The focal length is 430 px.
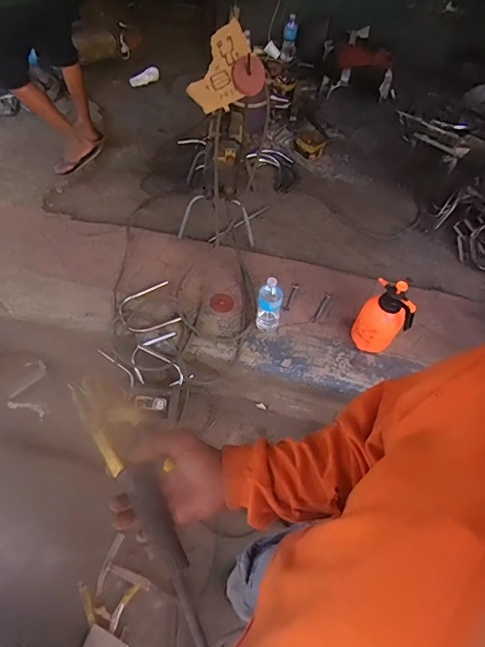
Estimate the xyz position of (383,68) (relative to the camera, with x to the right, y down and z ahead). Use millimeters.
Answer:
(753, -1363, 2276)

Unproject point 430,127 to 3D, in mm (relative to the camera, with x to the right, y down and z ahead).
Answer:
(792, -829, 1819)

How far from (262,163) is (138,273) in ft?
2.69

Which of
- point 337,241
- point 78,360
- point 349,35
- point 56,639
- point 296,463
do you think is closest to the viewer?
point 296,463

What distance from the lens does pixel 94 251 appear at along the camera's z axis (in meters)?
1.67

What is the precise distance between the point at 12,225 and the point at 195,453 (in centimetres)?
167.3

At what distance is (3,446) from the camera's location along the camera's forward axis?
4.571 feet

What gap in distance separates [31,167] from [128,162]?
45.5cm

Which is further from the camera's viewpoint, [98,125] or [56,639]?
[98,125]

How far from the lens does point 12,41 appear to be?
1.52 m

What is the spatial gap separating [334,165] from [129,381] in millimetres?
1436

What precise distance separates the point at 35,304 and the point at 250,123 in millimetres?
1388

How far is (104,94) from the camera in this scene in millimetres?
2290

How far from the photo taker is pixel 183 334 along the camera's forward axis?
4.953 feet

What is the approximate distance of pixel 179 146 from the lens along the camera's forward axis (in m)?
2.05

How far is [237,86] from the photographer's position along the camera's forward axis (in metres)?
1.39

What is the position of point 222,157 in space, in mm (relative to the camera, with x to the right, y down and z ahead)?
(-70, -584, 1488)

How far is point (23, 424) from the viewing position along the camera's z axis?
1.44 m

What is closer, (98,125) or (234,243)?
(234,243)

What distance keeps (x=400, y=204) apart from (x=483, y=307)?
630mm

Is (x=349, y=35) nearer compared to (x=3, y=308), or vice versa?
(x=3, y=308)

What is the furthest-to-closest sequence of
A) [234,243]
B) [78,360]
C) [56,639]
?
[234,243]
[78,360]
[56,639]

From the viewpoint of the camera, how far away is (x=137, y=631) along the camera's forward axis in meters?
1.14
